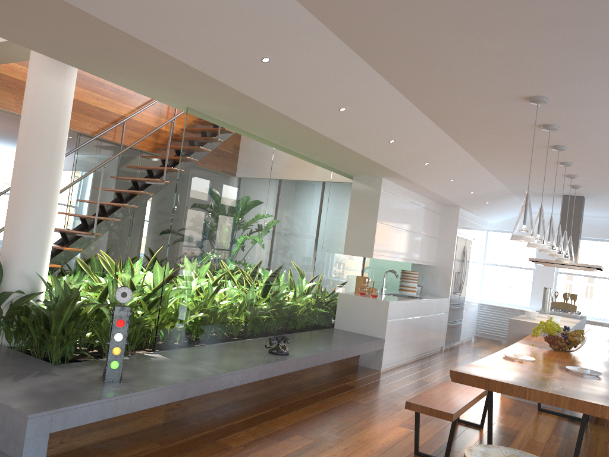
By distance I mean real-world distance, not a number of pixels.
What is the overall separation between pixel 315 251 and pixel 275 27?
134 inches

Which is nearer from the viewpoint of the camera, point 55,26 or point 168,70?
point 55,26

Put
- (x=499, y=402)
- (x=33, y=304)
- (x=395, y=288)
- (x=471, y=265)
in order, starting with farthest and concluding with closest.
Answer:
(x=471, y=265) > (x=395, y=288) > (x=499, y=402) > (x=33, y=304)

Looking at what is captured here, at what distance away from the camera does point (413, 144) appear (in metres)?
5.06

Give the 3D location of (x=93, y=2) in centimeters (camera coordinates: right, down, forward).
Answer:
(-97, -104, 242)

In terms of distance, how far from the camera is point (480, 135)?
191 inches

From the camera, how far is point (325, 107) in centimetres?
393

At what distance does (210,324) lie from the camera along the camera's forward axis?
453 cm

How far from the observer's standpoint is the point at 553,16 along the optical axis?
2479 mm

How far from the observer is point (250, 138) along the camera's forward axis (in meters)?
4.76

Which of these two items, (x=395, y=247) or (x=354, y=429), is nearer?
(x=354, y=429)

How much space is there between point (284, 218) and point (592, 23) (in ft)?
11.1

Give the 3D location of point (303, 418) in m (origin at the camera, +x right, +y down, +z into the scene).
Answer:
(-0.01, 1.46, 4.07)

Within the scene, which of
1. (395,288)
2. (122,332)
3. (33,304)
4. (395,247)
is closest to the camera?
(122,332)

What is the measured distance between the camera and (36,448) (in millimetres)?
2491

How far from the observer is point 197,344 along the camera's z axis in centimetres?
440

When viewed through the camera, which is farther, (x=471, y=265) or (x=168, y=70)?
(x=471, y=265)

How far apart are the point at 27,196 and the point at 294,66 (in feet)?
7.03

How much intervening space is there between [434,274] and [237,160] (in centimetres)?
484

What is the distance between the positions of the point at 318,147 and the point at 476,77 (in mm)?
1924

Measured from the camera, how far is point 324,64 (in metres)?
3.31

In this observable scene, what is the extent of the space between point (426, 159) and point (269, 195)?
1.76m

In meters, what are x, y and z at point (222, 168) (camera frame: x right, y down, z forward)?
(-0.69, -0.51, 4.48)
